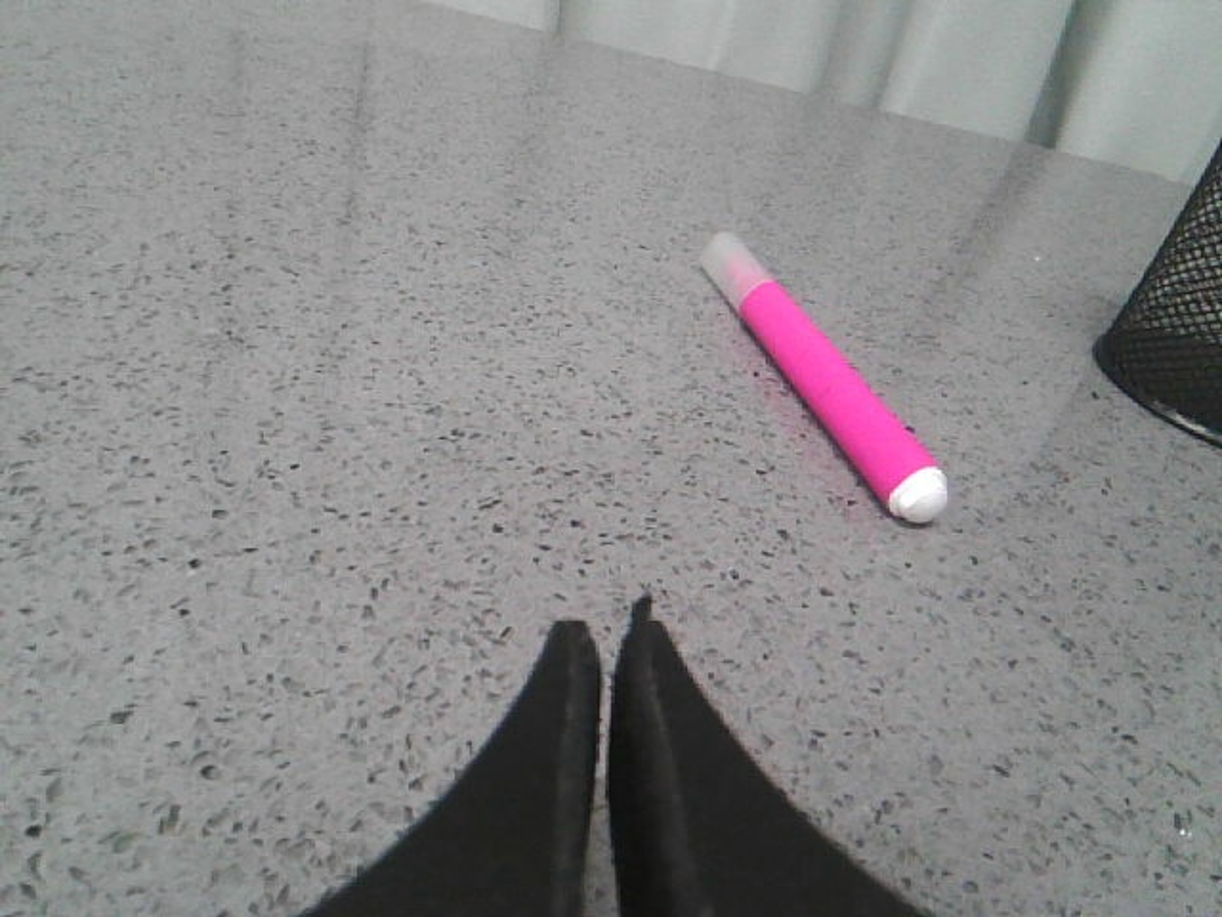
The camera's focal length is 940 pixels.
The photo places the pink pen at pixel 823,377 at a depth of 26.0 cm.
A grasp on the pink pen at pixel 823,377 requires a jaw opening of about 1.6 cm.
